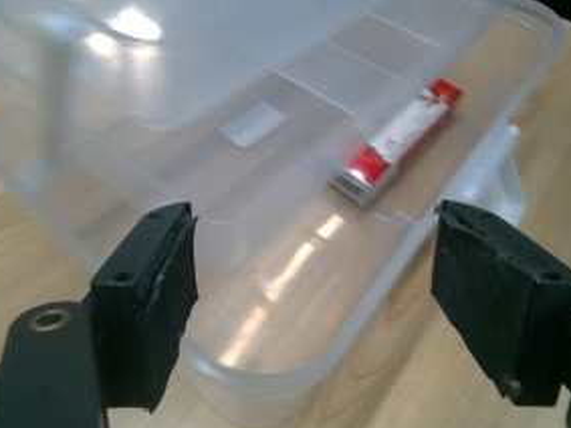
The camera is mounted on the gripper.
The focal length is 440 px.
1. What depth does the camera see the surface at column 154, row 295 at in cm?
about 7.5 centimetres
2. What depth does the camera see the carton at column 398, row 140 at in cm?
about 31.9 centimetres
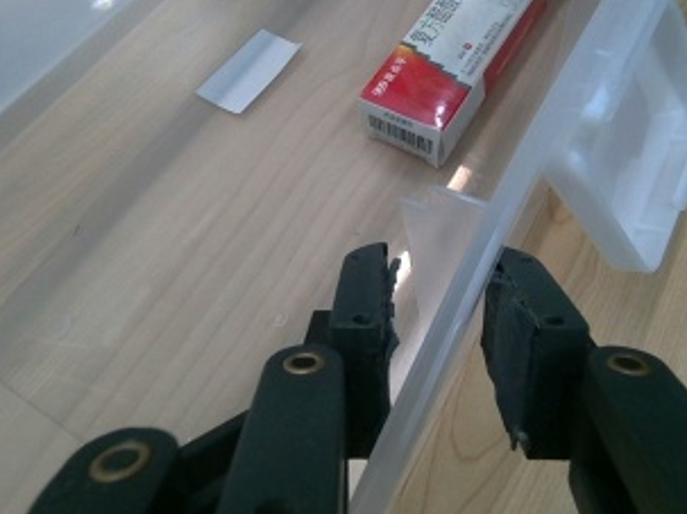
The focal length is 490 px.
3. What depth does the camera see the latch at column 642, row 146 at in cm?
about 12.7 centimetres
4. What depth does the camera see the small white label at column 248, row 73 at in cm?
about 25.5 centimetres
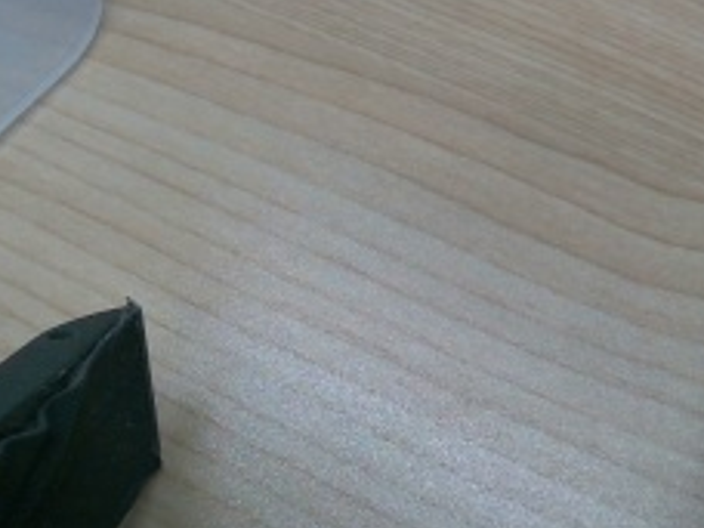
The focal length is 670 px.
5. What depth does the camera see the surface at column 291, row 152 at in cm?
about 12.4 centimetres
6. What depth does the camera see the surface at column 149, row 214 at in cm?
about 12.0 centimetres
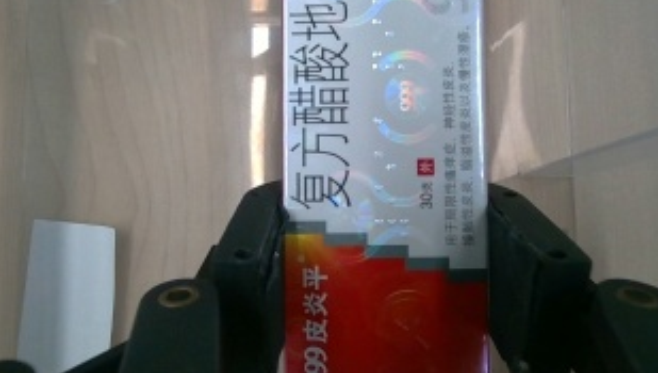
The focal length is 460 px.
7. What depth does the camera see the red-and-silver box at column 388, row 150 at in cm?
about 9.1 centimetres
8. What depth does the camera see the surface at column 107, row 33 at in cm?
about 15.5 centimetres
